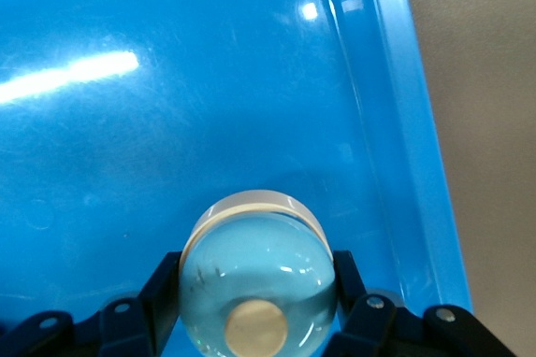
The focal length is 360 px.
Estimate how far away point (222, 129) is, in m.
0.177
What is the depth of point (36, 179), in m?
0.185
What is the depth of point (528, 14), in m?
0.169
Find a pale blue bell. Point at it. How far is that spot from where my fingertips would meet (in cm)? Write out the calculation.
Where the fingertips would meet: at (257, 265), depth ≈ 16.4 cm
Pale blue bell: at (257, 283), depth ≈ 11.7 cm
Forward = object depth - fingertip depth = 11.7 - 16.4 = -4.7 cm
Right of the fingertips ≈ 0.3 cm
Down from the fingertips ≈ -1.1 cm
Total distance = √(forward² + right² + down²) = √((-4.7)² + 0.3² + (-1.1)²) = 4.8 cm
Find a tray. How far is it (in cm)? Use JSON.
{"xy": [167, 77], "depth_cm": 17.3}
